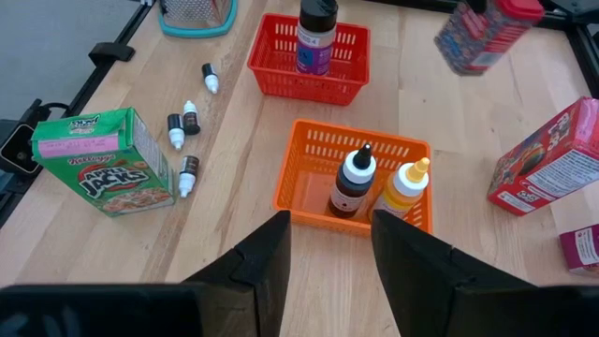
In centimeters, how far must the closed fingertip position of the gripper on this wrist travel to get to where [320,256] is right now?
22.6

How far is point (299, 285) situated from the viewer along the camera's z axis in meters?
0.307

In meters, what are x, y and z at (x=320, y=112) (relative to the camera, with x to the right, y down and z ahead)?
(0.027, -0.080, 0.418)

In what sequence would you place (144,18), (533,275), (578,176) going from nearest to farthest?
(578,176) < (533,275) < (144,18)

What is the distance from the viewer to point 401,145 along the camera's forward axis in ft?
1.097

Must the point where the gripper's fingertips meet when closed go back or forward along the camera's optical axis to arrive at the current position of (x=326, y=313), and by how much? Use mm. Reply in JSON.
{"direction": "forward", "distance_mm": 187}

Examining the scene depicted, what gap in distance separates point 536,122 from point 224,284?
1.719 ft

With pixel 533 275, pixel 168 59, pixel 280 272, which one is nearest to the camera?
pixel 280 272

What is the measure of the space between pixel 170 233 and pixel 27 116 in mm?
209

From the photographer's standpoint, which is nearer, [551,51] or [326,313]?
[326,313]

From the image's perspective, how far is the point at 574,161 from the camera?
0.885 ft

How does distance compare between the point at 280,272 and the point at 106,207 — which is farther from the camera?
the point at 106,207

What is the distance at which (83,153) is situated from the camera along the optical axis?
235 millimetres

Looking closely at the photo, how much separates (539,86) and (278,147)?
1.383ft

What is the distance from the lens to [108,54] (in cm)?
43.8

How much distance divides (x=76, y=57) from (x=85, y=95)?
1.531 meters

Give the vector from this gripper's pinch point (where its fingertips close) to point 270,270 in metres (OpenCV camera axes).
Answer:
(-0.017, 0.004, -0.040)

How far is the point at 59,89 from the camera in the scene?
1457 mm

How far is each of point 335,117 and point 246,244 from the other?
1.170ft

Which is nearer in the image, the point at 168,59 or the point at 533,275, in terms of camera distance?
the point at 533,275

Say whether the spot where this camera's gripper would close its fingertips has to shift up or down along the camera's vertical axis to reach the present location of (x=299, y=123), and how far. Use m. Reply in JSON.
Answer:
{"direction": "up", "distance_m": 0.071}

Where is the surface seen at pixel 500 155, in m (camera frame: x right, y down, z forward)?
(0.266, -0.020, 0.400)

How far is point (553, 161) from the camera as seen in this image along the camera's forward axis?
0.920 ft

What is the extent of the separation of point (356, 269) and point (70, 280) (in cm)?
28.6

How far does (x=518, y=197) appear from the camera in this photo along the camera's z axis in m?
0.333

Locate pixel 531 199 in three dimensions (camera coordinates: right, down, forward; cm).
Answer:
(25.1, 3.1, 32.6)

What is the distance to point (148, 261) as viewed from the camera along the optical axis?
30.9 centimetres
